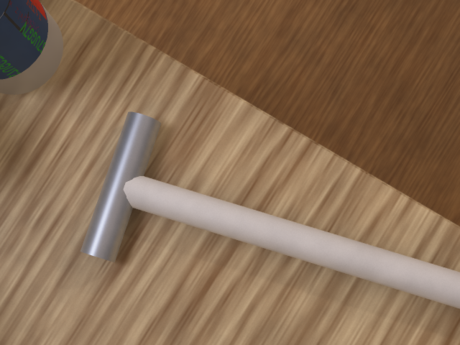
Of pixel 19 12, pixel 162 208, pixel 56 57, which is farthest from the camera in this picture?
pixel 56 57

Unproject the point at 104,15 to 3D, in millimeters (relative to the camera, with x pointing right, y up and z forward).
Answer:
(-234, 292, 1431)

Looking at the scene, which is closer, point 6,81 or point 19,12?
point 19,12

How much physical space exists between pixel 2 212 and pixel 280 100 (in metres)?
0.844

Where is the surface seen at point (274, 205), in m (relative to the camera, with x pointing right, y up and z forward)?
(0.034, -0.025, 0.579)

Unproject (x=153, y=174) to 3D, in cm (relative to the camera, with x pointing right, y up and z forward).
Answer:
(-5.9, -0.1, 59.0)

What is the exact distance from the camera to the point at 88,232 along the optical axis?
0.564 meters

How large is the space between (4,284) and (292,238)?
22.2cm

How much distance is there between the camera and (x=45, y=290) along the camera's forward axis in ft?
1.902

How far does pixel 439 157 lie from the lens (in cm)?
134.0

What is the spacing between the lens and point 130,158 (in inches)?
22.28

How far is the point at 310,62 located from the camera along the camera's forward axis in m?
1.386

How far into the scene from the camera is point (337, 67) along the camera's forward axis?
1381mm

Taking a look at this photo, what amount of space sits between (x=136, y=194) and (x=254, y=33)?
89.1 centimetres

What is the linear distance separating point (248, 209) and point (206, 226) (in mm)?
33

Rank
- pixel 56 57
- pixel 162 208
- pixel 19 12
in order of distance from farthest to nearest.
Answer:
pixel 56 57 > pixel 162 208 > pixel 19 12

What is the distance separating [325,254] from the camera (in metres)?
0.545

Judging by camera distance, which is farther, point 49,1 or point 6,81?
point 49,1

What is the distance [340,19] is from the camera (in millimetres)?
1396

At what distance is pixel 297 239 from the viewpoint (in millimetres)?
548

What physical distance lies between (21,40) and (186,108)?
0.441 ft

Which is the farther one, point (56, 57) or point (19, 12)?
point (56, 57)

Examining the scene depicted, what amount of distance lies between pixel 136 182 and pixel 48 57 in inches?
4.74
